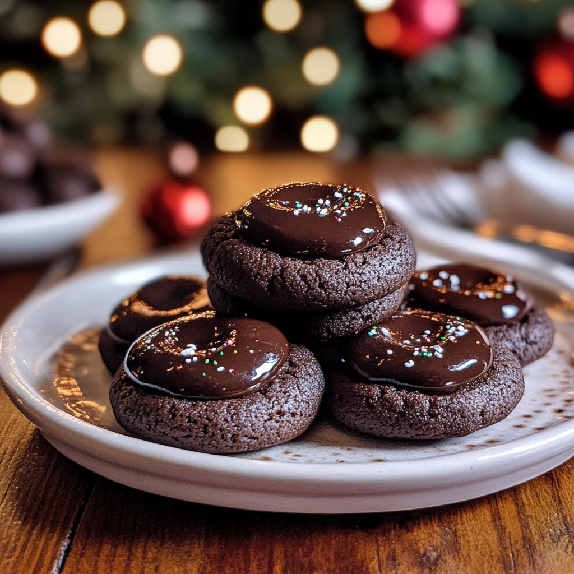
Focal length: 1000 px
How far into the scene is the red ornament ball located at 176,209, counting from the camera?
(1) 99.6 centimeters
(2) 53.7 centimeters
2
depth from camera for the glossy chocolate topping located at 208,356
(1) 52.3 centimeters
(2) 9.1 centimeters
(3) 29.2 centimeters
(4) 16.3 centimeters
3
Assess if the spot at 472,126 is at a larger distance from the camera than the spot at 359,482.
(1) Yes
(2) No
1
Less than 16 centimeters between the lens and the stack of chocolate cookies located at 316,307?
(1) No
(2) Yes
1
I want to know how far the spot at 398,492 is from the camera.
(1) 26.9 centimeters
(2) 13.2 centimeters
1
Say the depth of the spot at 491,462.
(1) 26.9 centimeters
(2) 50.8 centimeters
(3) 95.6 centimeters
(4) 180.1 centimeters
1
